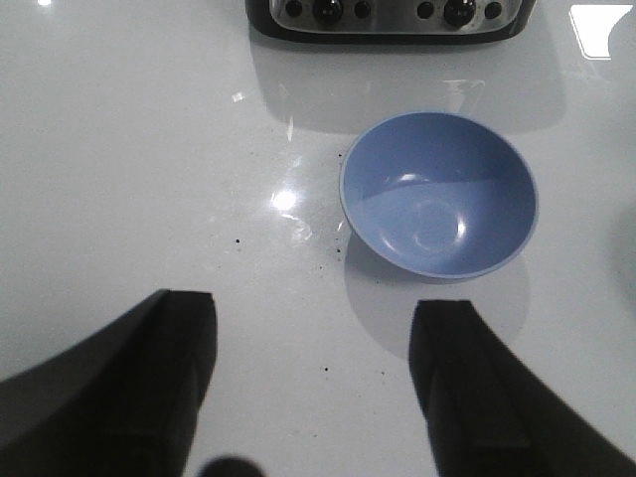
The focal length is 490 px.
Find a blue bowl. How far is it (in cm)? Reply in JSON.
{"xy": [438, 194], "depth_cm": 39.4}
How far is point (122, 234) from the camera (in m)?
0.38
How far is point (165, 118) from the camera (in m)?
0.43
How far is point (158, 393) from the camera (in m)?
0.08
